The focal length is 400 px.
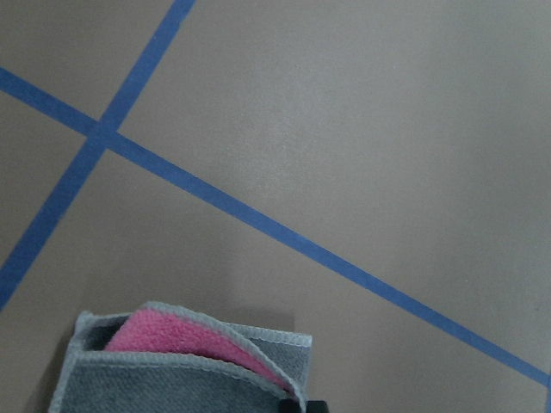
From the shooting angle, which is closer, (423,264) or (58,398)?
(58,398)

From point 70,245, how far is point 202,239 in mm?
65

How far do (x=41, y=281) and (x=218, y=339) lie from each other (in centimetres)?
8.4

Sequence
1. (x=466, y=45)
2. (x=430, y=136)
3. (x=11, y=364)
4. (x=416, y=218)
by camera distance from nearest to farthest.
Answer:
(x=11, y=364), (x=416, y=218), (x=430, y=136), (x=466, y=45)

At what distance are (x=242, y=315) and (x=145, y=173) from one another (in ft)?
0.307

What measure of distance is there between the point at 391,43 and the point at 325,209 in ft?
0.498

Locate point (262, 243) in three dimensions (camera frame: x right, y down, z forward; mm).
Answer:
(-8, 21, 235)

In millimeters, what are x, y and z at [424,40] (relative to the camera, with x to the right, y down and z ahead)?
(123, -139, 330)

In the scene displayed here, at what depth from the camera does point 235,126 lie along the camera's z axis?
240mm

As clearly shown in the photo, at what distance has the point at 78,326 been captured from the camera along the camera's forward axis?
182 millimetres

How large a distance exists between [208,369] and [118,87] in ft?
0.498

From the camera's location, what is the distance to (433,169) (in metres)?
0.311

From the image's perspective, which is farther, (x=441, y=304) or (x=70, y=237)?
(x=441, y=304)

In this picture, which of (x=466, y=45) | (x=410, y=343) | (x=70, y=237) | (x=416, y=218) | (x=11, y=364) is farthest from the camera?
(x=466, y=45)

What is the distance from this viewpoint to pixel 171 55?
22.9 centimetres

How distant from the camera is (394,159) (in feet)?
0.964

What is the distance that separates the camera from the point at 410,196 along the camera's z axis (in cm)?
29.5

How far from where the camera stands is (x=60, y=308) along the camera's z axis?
0.592 feet

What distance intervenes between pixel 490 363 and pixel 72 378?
287 millimetres

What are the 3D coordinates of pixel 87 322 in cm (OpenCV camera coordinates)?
(-8.7, 5.3, 18.4)

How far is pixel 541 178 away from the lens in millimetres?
374

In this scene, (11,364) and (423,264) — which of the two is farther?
(423,264)

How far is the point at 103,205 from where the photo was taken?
0.199 meters
